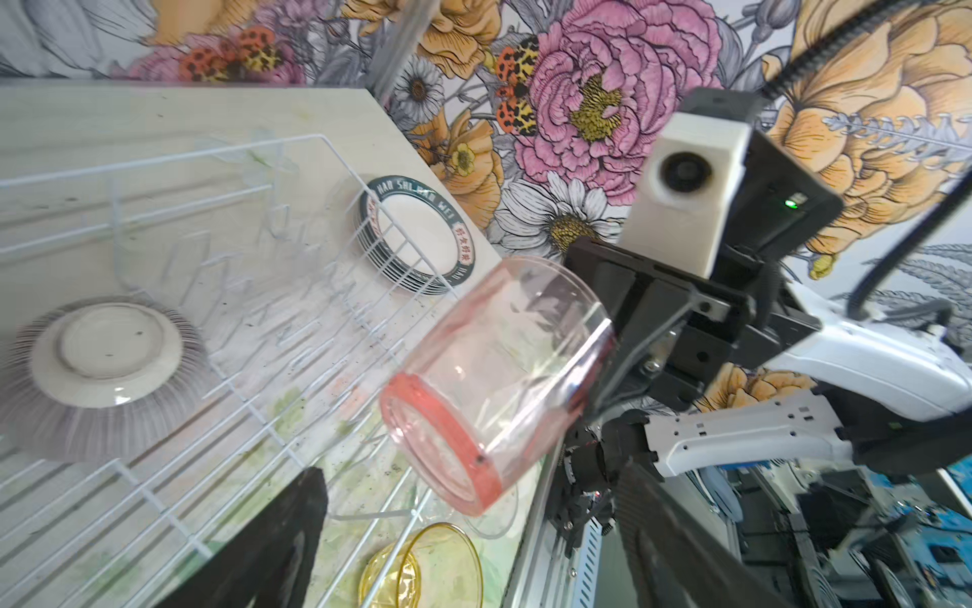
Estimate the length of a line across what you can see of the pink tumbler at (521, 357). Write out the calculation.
True size ≈ 10.8 cm
Edge pixels: (413, 468), (589, 288)
Size in pixels = sqrt((589 - 413)^2 + (468 - 288)^2) = 252 px
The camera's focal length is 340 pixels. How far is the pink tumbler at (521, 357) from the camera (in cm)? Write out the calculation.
Depth = focal length * true size / size in pixels = 340 * 10.8 / 252 = 14.6 cm
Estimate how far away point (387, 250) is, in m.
0.47
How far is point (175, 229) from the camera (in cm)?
35.6
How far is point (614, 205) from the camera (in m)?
0.67
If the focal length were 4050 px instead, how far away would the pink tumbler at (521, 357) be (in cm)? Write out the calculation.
Depth = focal length * true size / size in pixels = 4050 * 10.8 / 252 = 173.6 cm
